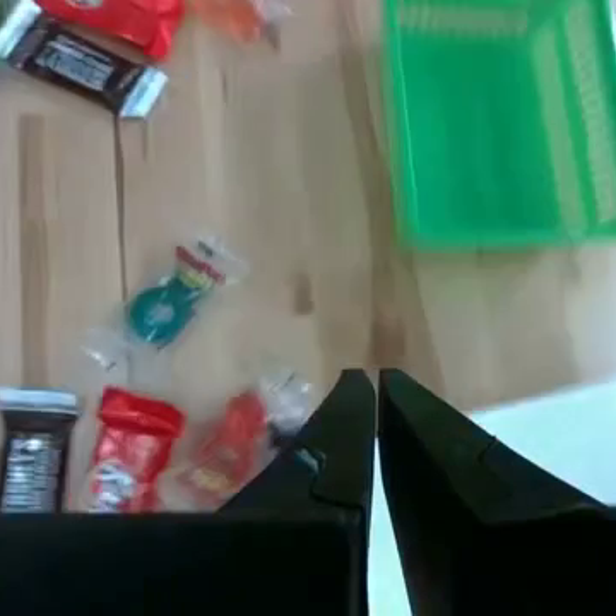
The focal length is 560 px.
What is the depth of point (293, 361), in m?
0.263
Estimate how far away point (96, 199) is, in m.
0.264
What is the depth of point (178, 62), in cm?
28.5
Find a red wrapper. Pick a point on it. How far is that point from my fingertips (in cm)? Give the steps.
Where the fingertips would meet: at (387, 401), depth ≈ 10.9 cm
Red wrapper: at (139, 420), depth ≈ 24.1 cm
Forward = object depth − fingertip depth = 24.1 − 10.9 = 13.2 cm
Right of the fingertips ≈ -9.4 cm
Down from the fingertips ≈ 3.1 cm
Total distance = √(forward² + right² + down²) = √(13.2² + (-9.4)² + 3.1²) = 16.5 cm
